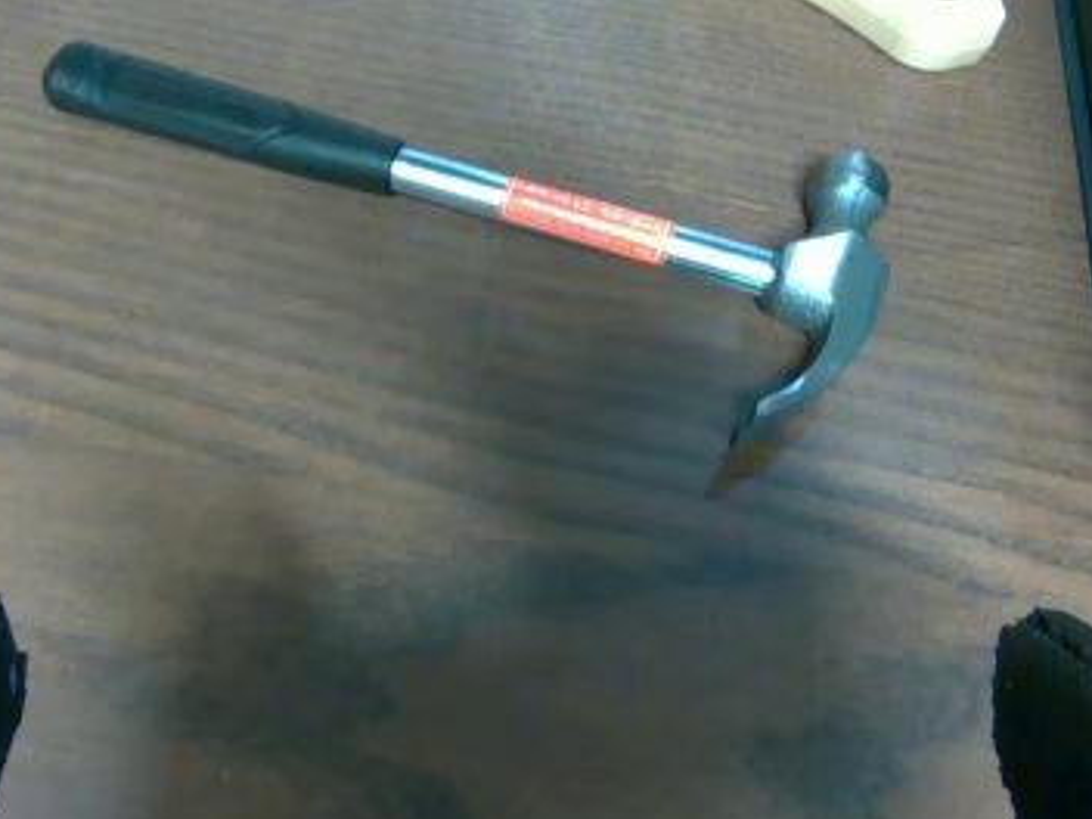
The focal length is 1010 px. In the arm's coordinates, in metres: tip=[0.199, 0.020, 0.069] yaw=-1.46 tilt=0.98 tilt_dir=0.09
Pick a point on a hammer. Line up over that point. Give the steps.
Hammer: at (811, 283)
Going straight down, the gripper lands at: (487, 754)
Offset right in the picture ~ 0.061 m
Offset up in the picture ~ 0.084 m
Picture right, in the arm's axes = (cos(yaw), sin(yaw)) = (cos(-1.46), sin(-1.46)) = (0.111, -0.994)
Picture up, in the arm's axes = (-sin(yaw), cos(yaw)) = (0.994, 0.111)
Move = offset right * picture right + offset up * picture up = 0.061 * (0.111, -0.994) + 0.084 * (0.994, 0.111) = (0.090, -0.051) m
Goal = tip + move = (0.199, 0.020) + (0.090, -0.051) = (0.289, -0.031) m
Length of the move = sqrt(0.090**2 + (-0.051)**2) = 0.103 m
Lined up before the move (within 0.02 m)? 0.103 >= 0.02, so no
